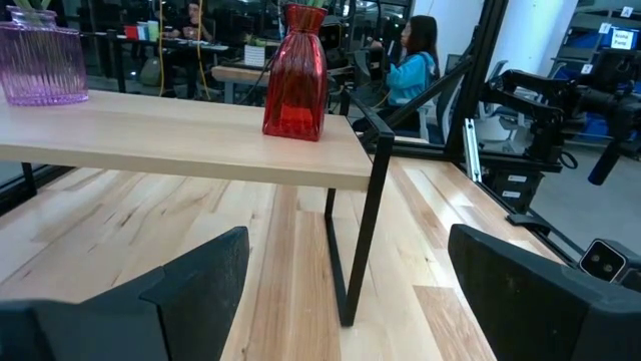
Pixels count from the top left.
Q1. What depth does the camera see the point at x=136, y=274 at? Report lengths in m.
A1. around 0.315 m

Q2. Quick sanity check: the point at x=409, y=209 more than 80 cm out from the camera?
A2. no

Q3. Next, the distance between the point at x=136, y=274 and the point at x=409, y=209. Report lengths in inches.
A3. around 15.2 in

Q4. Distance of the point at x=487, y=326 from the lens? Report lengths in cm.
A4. around 8.7 cm

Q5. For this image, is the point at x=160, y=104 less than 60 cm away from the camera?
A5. yes

